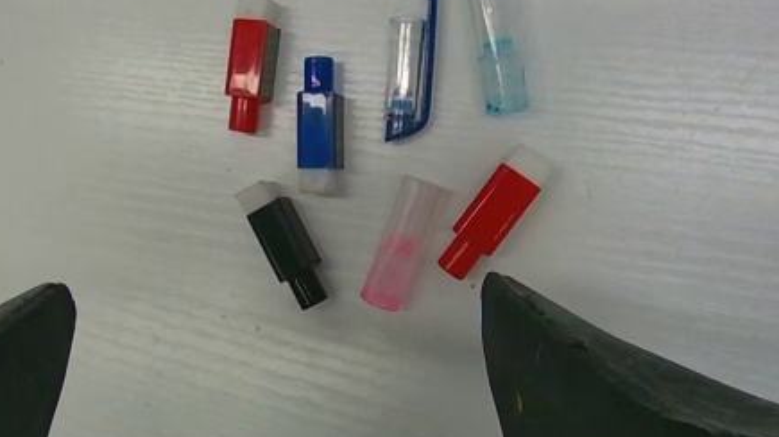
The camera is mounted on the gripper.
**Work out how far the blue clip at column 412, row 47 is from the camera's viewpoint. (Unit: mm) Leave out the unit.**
201

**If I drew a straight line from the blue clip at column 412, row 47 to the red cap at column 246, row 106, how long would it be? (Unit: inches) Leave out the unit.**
2

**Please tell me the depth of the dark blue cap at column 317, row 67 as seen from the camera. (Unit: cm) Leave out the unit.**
20

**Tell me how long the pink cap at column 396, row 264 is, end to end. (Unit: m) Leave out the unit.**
0.04

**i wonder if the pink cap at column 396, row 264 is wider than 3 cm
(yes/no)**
No.

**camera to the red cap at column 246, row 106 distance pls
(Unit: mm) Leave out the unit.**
211

